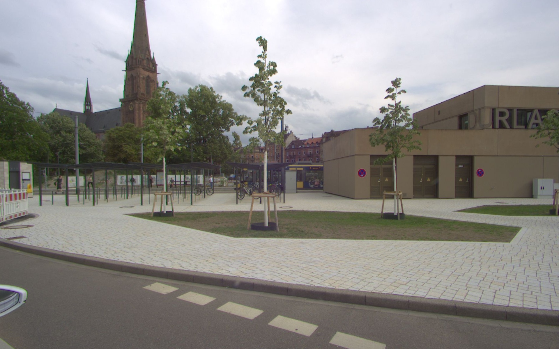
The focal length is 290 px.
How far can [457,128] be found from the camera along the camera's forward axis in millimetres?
22250

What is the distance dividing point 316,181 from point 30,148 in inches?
2431

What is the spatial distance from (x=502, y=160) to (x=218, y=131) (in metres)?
49.5

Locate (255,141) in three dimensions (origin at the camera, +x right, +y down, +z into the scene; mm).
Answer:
(-759, -1141, 8883)

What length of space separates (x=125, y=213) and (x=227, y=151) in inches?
1917

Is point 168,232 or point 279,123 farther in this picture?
point 279,123

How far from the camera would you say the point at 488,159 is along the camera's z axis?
19.6m

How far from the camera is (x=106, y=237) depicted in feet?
24.2

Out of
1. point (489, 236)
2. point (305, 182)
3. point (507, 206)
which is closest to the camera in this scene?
point (489, 236)

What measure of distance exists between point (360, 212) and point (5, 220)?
1421 centimetres

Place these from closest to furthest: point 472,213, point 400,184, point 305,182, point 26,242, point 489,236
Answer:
point 26,242
point 489,236
point 472,213
point 400,184
point 305,182

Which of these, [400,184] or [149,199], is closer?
[400,184]

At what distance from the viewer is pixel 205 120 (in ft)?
205

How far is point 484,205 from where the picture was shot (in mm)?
16076

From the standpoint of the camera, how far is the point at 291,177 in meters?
27.1

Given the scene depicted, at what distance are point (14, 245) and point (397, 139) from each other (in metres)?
12.6

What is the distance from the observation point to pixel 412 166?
62.9 feet

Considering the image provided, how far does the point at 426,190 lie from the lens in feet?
64.6

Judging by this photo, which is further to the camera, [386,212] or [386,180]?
[386,180]

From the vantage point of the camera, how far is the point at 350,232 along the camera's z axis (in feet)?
28.8

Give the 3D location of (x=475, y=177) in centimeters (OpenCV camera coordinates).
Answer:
(1335, -16, 1955)

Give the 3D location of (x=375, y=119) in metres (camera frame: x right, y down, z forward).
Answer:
(4.12, -2.52, 12.36)

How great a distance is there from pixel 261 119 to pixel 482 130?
17739 mm
